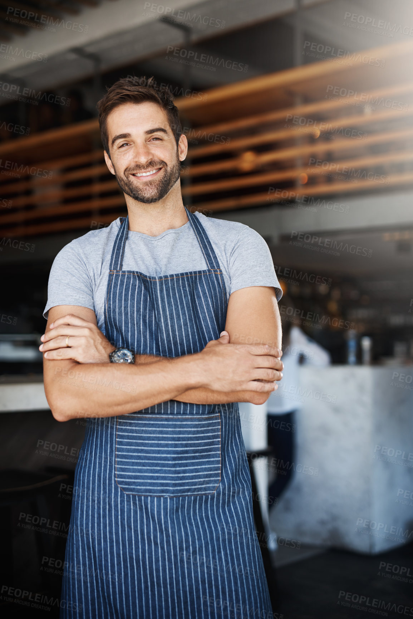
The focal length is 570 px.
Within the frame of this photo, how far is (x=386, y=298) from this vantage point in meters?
7.16

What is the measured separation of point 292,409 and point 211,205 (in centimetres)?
206

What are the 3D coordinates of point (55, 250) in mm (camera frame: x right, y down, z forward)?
(-1478, -577, 5590)

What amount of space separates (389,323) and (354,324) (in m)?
0.42

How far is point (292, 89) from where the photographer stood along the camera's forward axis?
4359mm

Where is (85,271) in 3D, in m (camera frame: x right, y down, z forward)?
(-0.29, -0.09, 1.38)

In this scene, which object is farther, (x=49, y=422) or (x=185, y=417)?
(x=49, y=422)

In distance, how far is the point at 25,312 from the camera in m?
5.13

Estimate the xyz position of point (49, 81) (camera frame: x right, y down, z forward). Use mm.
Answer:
(-1578, -2298, 5762)

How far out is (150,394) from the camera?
1175 mm

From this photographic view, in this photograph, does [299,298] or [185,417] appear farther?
[299,298]

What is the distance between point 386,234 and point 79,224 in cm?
295

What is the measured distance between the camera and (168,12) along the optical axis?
4516 mm

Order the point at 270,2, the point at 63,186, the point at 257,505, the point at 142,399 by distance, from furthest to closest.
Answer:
the point at 63,186 > the point at 270,2 > the point at 257,505 > the point at 142,399

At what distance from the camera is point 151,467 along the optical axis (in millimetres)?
1241

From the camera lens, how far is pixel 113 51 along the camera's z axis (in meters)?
5.17

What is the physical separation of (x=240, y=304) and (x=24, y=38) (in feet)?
16.4

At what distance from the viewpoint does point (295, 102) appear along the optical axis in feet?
14.7

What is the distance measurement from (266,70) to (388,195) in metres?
1.73

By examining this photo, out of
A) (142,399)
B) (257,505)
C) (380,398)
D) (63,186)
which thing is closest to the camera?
(142,399)

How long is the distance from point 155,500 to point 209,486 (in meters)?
0.12

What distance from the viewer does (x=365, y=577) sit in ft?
10.2

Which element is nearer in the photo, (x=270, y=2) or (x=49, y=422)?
(x=49, y=422)
